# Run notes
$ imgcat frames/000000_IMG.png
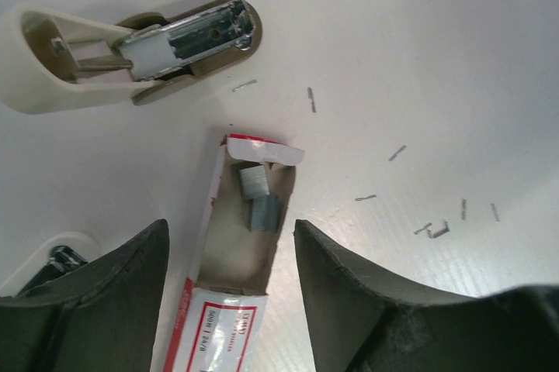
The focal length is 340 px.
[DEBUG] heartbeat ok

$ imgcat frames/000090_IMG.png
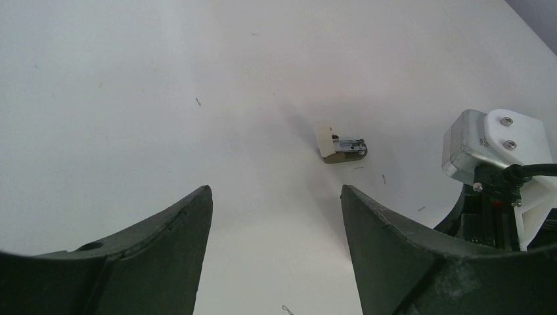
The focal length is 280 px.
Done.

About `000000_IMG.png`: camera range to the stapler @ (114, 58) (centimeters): 11.7
